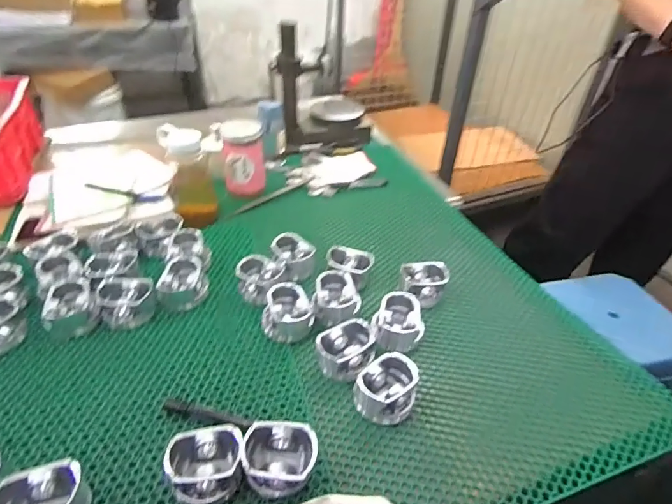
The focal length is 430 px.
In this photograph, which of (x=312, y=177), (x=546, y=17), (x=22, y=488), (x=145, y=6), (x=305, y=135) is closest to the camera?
(x=22, y=488)

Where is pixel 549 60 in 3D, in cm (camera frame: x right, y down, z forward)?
(72.8, -65.2, 146.8)

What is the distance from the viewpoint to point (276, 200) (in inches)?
37.34

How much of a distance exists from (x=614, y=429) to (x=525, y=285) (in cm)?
28.1

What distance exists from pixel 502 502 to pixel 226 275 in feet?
1.669

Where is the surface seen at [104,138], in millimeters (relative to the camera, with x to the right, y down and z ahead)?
(-665, -325, 1233)

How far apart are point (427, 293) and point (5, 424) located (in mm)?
587

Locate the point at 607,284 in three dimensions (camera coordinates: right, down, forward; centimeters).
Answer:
(71.1, 8.6, 112.5)

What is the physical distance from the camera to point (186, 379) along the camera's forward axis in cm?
56.7

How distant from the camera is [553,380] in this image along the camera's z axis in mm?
591

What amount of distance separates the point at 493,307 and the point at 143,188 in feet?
2.315

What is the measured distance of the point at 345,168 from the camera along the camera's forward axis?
1.013 metres

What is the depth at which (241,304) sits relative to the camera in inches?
27.15

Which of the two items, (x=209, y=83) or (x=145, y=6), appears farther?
(x=209, y=83)

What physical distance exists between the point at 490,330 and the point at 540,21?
1.157 meters

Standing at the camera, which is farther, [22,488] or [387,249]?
[387,249]

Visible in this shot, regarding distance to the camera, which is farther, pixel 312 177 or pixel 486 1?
pixel 486 1

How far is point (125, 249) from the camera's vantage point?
28.77 inches

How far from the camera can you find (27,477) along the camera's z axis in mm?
421

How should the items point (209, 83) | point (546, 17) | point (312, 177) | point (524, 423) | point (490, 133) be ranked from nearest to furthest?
point (524, 423)
point (312, 177)
point (546, 17)
point (490, 133)
point (209, 83)

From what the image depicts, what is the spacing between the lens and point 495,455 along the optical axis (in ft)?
1.655

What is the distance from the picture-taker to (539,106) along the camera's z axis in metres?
1.587

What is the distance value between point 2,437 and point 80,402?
81mm
